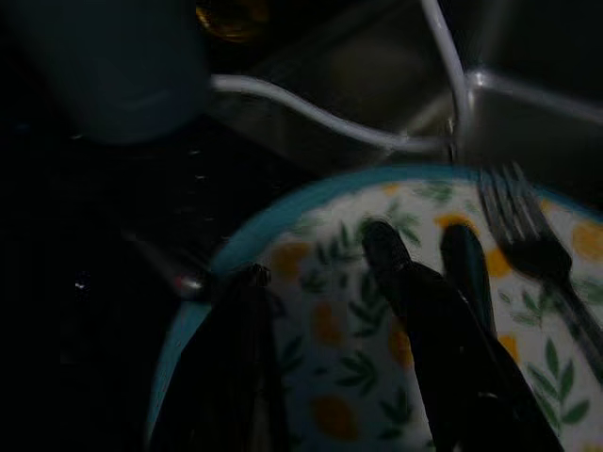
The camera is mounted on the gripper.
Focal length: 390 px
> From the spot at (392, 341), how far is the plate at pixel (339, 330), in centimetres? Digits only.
2
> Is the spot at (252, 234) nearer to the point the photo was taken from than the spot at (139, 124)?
Yes.
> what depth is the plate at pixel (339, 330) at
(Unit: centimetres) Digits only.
13
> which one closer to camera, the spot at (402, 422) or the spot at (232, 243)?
spot at (402, 422)
